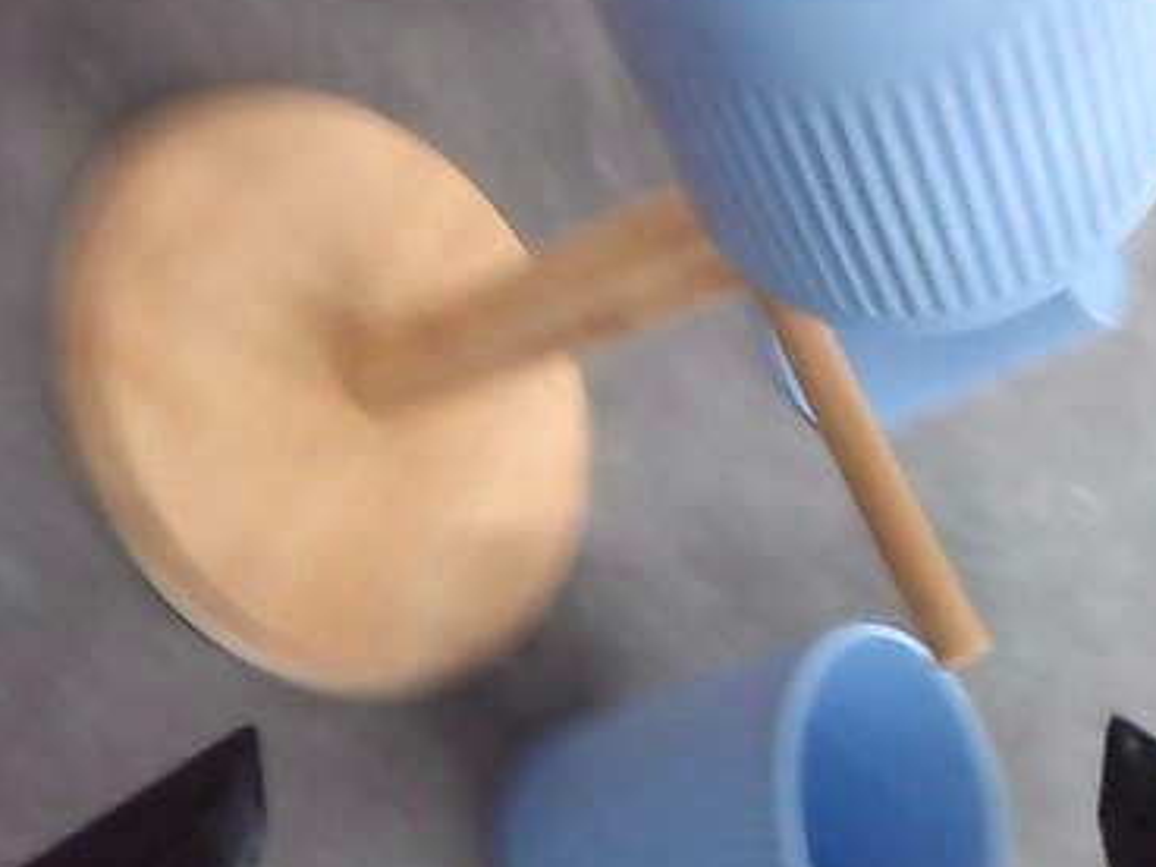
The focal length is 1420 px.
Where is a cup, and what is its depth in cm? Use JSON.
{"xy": [786, 821], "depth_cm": 29.1}
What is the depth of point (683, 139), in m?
0.18
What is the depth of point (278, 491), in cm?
33.4
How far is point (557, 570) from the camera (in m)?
0.40
